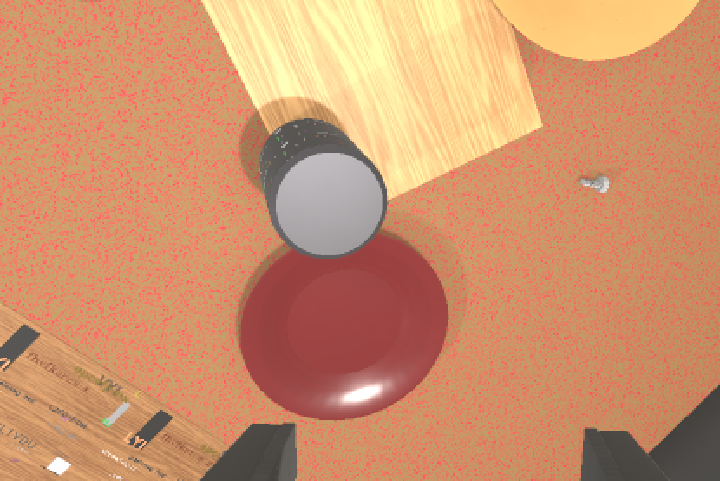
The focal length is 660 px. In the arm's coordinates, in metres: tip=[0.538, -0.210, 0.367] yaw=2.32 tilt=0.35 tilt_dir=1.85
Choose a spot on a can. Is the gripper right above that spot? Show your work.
Can: pixel (321, 190)
Going straight down, the gripper lands at: (273, 116)
Offset right in the image ≈ 0.019 m
Offset up in the image ≈ -0.028 m
Image right, in the arm's axes = (cos(yaw), sin(yaw)) = (cos(2.32), sin(2.32)) = (-0.681, 0.732)
Image up, in the arm's axes = (-sin(yaw), cos(yaw)) = (-0.732, -0.681)
Move = offset right · image right + offset up · image up = 0.019 · (-0.681, 0.732) + (-0.028) · (-0.732, -0.681) = (0.008, 0.033) m
Goal = tip + move = (0.538, -0.210) + (0.008, 0.033) = (0.546, -0.177) m
Length of the move = √(0.008² + 0.033²) = 0.034 m
Lined up (within 0.02 m)? 0.034 ≥ 0.02, so no
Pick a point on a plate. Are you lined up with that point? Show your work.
Plate: pixel (344, 330)
Going straight down, the gripper lands at: (273, 116)
Offset right in the image ≈ 0.045 m
Offset up in the image ≈ -0.180 m
Image right, in the arm's axes = (cos(yaw), sin(yaw)) = (cos(2.32), sin(2.32)) = (-0.681, 0.732)
Image up, in the arm's axes = (-sin(yaw), cos(yaw)) = (-0.732, -0.681)
Move = offset right · image right + offset up · image up = 0.045 · (-0.681, 0.732) + (-0.180) · (-0.732, -0.681) = (0.101, 0.156) m
Goal = tip + move = (0.538, -0.210) + (0.101, 0.156) = (0.639, -0.054) m
Length of the move = √(0.101² + 0.156²) = 0.186 m
Lined up (within 0.02 m)? 0.186 ≥ 0.02, so no
